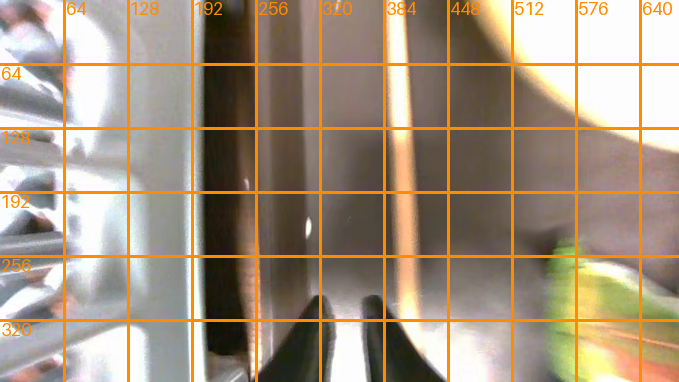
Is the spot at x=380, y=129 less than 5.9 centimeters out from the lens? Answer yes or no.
No
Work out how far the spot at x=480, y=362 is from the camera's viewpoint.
About 12.8 centimeters
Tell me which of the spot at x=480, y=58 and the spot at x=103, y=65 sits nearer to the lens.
The spot at x=103, y=65
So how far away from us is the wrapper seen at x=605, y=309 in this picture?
About 11.4 centimeters
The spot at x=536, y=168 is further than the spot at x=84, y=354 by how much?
About 4.3 centimeters
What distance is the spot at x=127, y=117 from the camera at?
About 9.3 centimeters
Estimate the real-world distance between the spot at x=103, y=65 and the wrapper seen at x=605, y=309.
About 16.9 centimeters
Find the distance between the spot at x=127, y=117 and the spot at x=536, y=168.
About 13.5 centimeters
